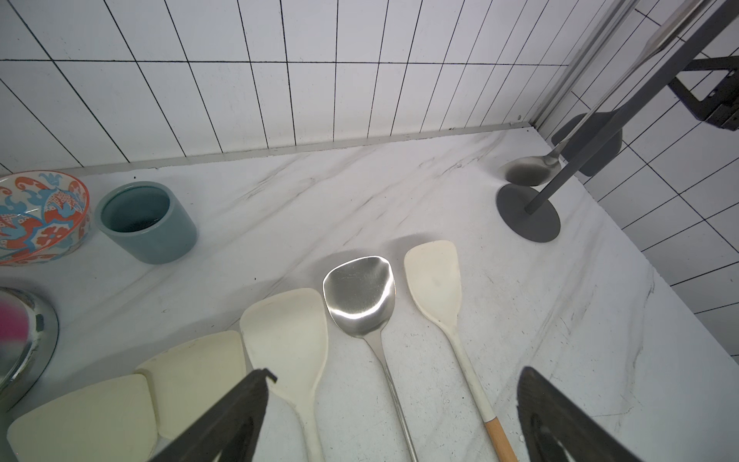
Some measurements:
Which way to the steel spoon located at (360,283) from the tool tip, left or right?
That's left.
Where does the wooden handle located at (499,437) lie vertically with respect to the gripper's line of approach, according to the wrist camera? In inches, please.
Go 10.2 in down.
Looking at this frame, should the TCP go left to align with the blue cup located at (142,217)? (yes/no)
yes
The wooden handle located at (499,437) right of the gripper? (yes/no)
yes
